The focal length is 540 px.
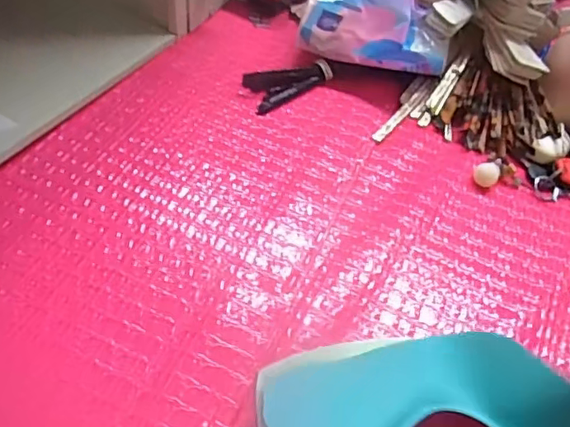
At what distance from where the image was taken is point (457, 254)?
44.7 cm

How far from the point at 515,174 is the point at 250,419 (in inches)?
13.28

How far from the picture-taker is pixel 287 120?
52.0cm

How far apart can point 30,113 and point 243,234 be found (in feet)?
0.745

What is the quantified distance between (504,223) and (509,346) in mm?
183

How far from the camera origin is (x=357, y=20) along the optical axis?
0.539 meters

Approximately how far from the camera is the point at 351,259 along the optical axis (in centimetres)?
42.7

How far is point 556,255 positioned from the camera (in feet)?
1.504

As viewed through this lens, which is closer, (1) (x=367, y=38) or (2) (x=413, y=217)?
(2) (x=413, y=217)

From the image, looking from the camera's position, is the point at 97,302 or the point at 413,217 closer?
the point at 97,302

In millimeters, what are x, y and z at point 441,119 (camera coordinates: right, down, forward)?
(157, -95, 541)

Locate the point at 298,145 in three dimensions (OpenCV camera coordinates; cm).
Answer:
(1.2, -6.3, 50.2)

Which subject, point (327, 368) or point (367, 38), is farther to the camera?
point (367, 38)

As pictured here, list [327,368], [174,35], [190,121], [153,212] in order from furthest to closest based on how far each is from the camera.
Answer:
[174,35] > [190,121] > [153,212] > [327,368]

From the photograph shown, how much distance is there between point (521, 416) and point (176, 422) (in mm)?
202

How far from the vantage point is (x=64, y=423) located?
0.332 metres

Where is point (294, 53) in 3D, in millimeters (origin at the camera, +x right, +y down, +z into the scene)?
(11, -174, 588)

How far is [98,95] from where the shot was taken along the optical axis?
0.514 meters

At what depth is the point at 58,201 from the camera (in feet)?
1.424

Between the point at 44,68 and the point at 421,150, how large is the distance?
1.231ft

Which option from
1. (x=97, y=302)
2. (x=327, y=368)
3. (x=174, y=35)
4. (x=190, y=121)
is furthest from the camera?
(x=174, y=35)

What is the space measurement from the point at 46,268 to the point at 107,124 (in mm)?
157

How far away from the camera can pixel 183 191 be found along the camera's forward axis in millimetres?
456
